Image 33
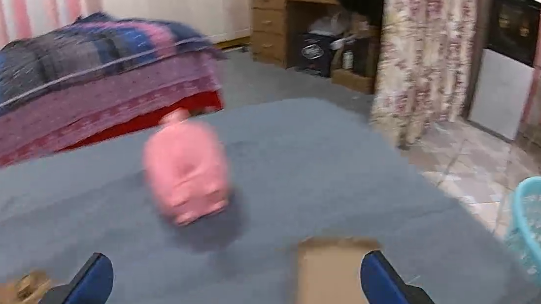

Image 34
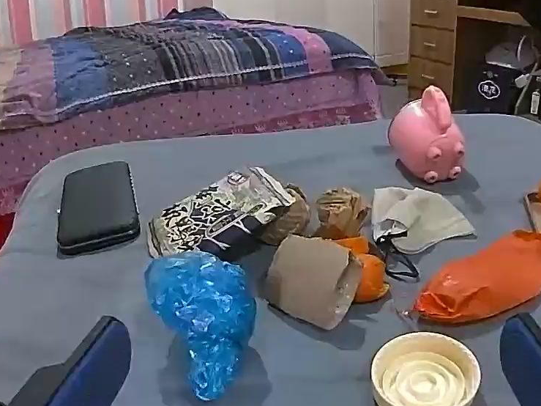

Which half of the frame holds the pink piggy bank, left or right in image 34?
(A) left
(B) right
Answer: B
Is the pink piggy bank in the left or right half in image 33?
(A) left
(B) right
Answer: A
